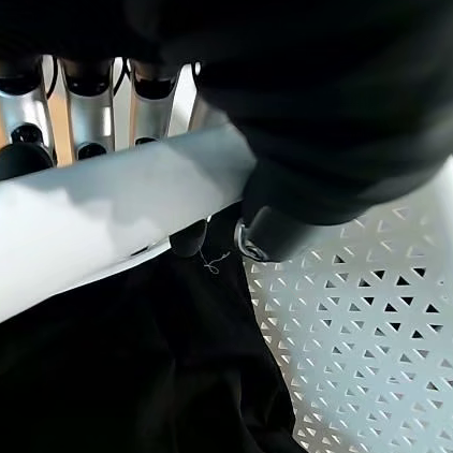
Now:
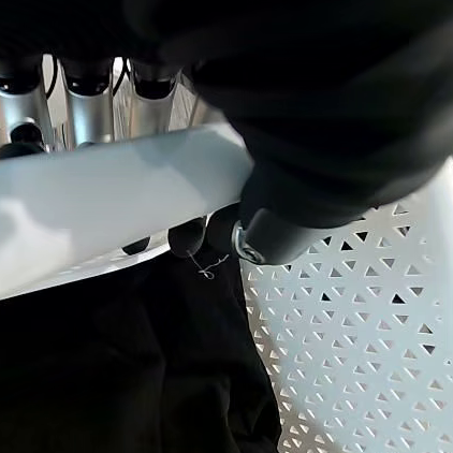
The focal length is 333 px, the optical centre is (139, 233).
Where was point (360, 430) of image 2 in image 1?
out of view
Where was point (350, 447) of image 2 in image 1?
out of view
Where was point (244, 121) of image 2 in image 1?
on the gripper
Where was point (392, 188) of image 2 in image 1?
on the gripper
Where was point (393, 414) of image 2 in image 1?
out of view
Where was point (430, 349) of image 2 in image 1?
out of view
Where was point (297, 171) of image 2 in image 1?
on the gripper
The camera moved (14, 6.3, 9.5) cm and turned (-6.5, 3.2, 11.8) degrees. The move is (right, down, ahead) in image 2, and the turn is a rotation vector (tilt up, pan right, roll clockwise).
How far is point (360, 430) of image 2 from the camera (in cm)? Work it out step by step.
In image 1: out of view, so can't triangulate
Estimated depth ≈ 22.5 cm
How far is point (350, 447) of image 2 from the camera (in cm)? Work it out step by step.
In image 1: out of view, so can't triangulate
Estimated depth ≈ 23.1 cm
